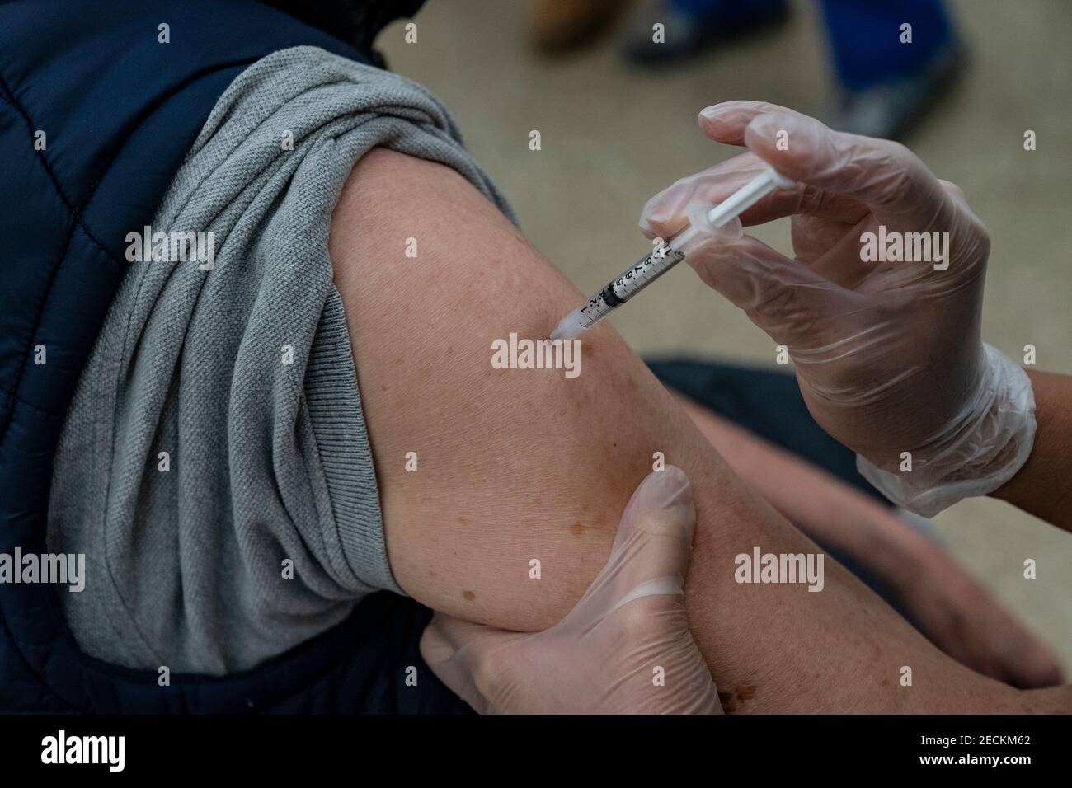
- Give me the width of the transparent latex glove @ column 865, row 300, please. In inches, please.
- 3.3 inches
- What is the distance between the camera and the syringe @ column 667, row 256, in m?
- 0.482 meters
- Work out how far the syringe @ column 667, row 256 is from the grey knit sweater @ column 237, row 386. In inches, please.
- 6.1 inches
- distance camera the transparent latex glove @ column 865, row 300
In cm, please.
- 49.7 centimeters
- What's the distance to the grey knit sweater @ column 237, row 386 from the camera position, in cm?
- 46.6 centimeters
